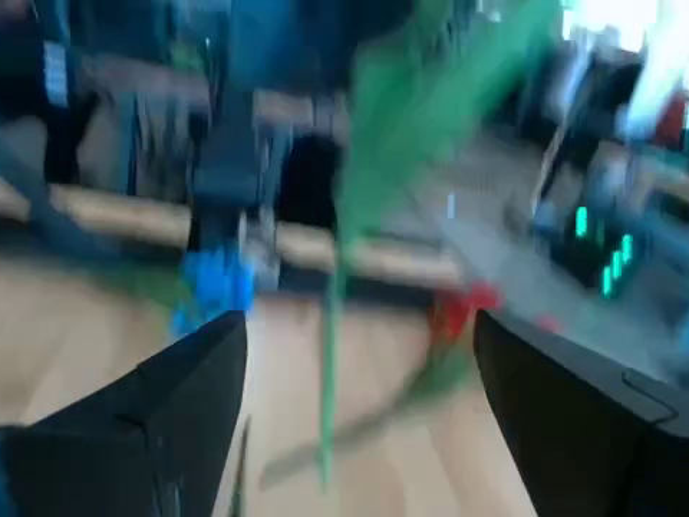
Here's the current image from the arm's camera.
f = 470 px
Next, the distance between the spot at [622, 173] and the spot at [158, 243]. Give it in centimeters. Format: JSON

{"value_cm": 354}

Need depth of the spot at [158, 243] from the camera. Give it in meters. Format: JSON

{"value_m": 0.59}

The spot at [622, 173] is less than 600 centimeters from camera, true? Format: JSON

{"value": true}

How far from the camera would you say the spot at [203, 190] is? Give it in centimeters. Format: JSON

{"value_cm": 47}

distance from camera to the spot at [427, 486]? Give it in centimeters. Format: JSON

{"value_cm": 38}

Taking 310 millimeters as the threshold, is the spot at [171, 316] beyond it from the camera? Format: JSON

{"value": true}

